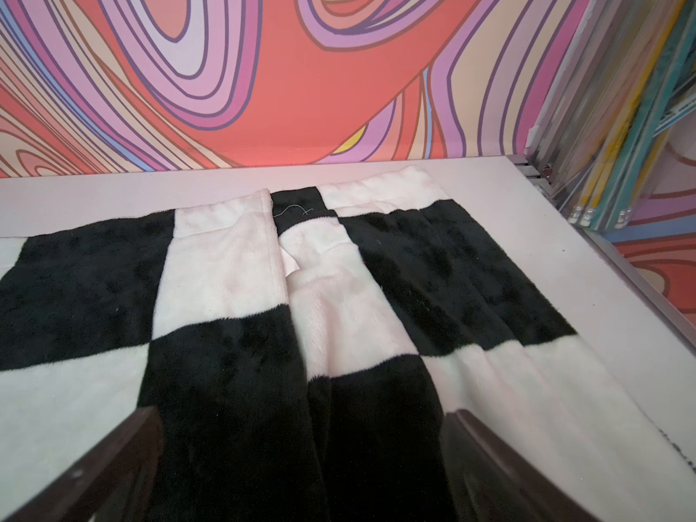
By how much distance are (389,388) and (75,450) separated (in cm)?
18.3

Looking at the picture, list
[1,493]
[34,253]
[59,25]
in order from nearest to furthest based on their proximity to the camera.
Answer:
[1,493], [34,253], [59,25]

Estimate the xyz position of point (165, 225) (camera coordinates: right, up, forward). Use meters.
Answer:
(-0.183, 0.033, 0.271)

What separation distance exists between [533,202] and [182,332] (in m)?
0.357

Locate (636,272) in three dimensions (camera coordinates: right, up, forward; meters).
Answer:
(0.242, -0.009, 0.281)

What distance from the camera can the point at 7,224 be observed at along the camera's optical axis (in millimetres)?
280

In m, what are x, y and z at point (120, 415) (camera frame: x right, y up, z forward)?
(-0.137, -0.087, 0.160)

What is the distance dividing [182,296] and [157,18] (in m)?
0.312

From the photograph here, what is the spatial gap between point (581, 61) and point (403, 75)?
0.645 feet

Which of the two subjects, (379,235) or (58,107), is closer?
(379,235)

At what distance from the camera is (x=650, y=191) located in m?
0.309

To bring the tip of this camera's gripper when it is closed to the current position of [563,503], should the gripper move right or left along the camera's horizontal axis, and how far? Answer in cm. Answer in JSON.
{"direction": "right", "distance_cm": 5.0}

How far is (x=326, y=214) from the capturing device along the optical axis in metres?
0.297

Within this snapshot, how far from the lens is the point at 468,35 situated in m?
0.349

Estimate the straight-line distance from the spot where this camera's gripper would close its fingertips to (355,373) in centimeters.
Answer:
9.7

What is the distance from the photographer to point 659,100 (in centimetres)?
27.9

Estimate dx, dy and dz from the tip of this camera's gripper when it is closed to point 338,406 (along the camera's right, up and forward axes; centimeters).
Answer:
(0.5, -3.0, 7.9)

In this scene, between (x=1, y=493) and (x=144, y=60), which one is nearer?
(x=1, y=493)

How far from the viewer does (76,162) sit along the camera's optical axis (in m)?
0.396

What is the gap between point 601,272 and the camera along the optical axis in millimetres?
268

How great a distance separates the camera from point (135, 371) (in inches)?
6.91

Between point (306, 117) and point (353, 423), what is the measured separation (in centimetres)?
35.0

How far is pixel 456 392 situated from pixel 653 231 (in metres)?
0.282

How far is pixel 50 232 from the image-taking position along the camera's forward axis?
274 mm

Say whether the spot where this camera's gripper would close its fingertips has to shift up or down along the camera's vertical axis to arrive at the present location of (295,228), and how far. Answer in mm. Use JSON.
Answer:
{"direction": "up", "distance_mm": 80}

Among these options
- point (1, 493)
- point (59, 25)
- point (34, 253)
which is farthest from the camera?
point (59, 25)

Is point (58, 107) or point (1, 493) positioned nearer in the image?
point (1, 493)
